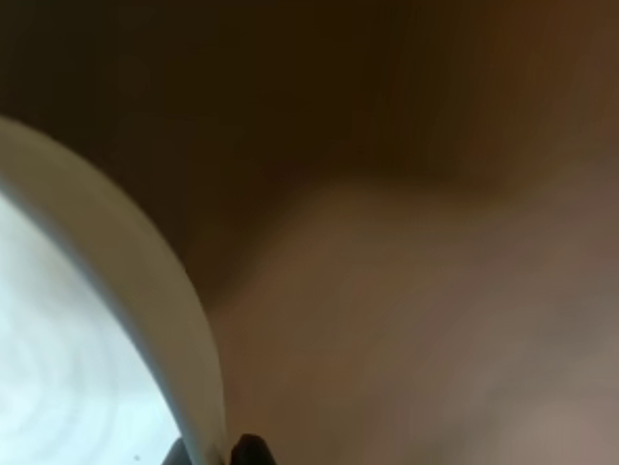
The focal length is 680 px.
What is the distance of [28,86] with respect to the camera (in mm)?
164

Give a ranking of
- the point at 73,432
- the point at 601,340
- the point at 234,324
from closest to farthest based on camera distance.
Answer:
the point at 73,432 < the point at 601,340 < the point at 234,324

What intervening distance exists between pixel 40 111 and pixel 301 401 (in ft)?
0.318

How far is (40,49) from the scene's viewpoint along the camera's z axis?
0.525 feet

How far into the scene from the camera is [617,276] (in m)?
0.131

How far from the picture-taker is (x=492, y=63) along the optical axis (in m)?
0.128

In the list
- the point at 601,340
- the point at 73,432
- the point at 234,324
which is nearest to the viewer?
the point at 73,432

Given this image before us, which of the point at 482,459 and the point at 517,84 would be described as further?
the point at 482,459

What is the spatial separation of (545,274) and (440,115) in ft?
0.117

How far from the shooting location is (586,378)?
0.137m

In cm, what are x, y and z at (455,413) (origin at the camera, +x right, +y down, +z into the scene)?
(3.0, 3.8, 14.8)

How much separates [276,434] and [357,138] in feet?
0.247

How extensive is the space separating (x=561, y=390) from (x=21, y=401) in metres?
0.103

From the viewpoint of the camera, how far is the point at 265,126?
0.145m

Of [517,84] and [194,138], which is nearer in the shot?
[517,84]

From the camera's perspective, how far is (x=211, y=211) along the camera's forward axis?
15.5 centimetres

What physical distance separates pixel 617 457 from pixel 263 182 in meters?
0.089

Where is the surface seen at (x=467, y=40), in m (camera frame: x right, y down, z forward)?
(0.028, -0.035, 0.128)

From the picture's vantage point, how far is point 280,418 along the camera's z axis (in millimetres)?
164

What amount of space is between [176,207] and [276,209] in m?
0.026

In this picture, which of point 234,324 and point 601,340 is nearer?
point 601,340

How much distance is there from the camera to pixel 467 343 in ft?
0.470

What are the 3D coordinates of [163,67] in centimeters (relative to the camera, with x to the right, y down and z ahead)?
(-3.3, -3.7, 15.0)
